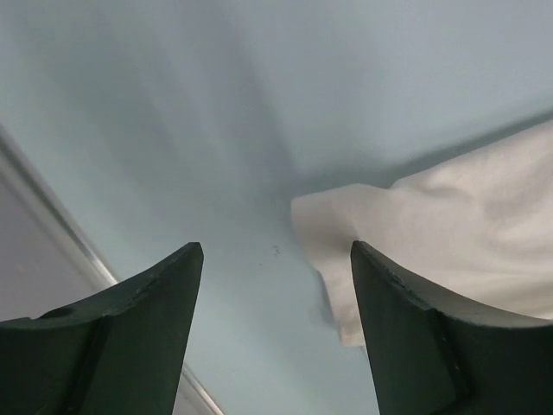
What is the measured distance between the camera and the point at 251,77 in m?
0.150

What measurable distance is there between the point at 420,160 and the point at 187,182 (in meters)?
0.117

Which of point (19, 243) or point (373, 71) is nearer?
point (373, 71)

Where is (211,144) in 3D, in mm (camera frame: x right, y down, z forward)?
(-34, -32, 166)

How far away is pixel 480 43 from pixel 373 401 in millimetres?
228

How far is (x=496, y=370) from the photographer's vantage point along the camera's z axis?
0.181ft

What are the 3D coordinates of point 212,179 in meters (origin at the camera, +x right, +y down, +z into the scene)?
(-0.034, -0.016, 0.175)

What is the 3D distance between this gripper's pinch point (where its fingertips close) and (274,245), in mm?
39

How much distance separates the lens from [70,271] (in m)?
0.237

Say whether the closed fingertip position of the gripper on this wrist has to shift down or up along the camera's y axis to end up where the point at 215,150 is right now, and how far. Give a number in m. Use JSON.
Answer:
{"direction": "up", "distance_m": 0.047}

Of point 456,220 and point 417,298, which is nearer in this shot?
point 417,298

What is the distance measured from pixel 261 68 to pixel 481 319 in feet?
0.415

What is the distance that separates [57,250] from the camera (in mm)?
222

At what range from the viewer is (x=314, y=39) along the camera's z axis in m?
0.140

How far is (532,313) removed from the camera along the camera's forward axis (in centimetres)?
17.9

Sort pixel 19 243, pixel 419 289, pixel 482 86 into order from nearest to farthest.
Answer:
pixel 419 289
pixel 482 86
pixel 19 243

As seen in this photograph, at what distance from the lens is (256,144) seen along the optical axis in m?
0.164

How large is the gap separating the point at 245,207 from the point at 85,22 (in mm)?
111

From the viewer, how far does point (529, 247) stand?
0.169 m

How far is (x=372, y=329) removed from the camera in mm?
117

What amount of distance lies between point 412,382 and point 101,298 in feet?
0.266

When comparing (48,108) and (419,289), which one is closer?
(419,289)

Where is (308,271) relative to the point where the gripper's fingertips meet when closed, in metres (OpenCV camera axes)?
(0.018, 0.018, 0.045)

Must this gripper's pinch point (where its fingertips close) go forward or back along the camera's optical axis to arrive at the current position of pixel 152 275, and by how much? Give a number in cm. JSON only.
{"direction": "back", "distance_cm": 4.6}

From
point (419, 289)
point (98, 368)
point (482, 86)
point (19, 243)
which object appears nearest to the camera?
point (98, 368)

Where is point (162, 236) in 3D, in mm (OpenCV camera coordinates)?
(-68, 15, 196)

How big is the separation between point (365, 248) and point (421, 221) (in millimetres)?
53
